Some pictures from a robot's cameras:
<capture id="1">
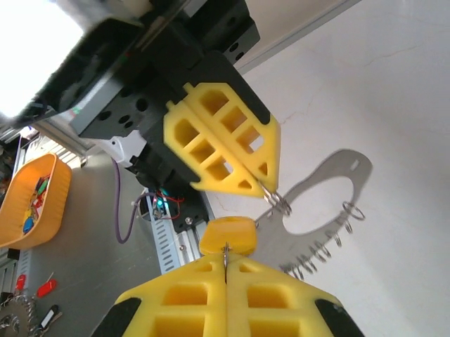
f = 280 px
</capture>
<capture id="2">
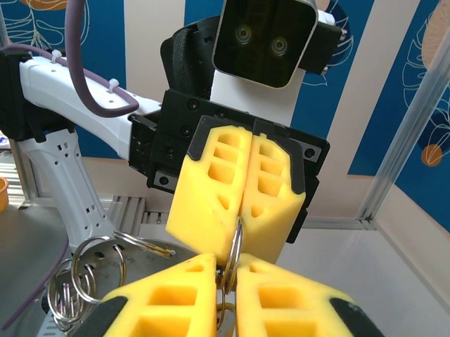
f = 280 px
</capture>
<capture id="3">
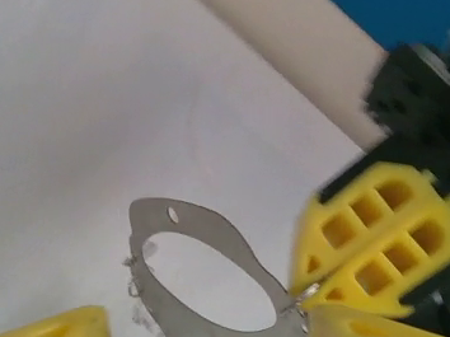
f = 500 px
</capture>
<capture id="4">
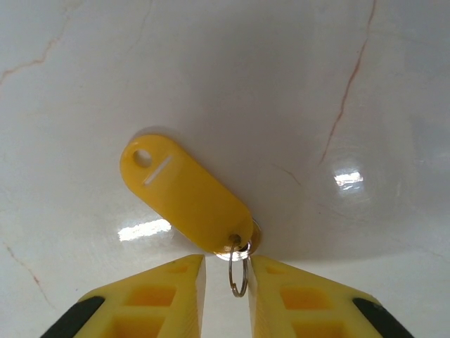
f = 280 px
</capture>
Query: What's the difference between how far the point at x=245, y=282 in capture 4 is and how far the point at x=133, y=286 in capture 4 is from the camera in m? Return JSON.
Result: {"value_m": 0.031}
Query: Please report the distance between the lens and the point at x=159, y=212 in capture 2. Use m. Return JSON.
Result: {"value_m": 0.807}
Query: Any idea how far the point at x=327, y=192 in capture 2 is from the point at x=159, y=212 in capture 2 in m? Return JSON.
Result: {"value_m": 0.527}
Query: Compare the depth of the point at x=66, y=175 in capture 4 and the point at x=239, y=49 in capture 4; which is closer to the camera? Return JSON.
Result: {"value": "point at x=239, y=49 in capture 4"}
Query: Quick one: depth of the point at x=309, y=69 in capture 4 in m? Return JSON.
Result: {"value_m": 0.074}
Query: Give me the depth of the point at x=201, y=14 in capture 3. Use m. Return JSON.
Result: {"value_m": 0.754}
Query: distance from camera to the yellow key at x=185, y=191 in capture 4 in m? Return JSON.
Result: {"value_m": 0.088}
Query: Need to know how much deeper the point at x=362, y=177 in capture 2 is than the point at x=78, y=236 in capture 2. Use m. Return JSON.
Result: {"value_m": 0.444}
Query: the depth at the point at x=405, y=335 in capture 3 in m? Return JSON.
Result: {"value_m": 0.078}
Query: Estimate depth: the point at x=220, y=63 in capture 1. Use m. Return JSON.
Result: {"value_m": 0.117}
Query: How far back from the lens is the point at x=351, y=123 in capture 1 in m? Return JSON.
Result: {"value_m": 0.489}
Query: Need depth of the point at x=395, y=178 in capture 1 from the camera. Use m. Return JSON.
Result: {"value_m": 0.413}
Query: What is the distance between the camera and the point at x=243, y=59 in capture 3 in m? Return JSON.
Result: {"value_m": 0.741}
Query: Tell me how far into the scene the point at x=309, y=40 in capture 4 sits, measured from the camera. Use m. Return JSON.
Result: {"value_m": 0.071}
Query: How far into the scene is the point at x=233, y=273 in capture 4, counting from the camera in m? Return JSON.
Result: {"value_m": 0.102}
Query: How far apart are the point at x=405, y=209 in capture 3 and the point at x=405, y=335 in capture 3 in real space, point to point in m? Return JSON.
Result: {"value_m": 0.099}
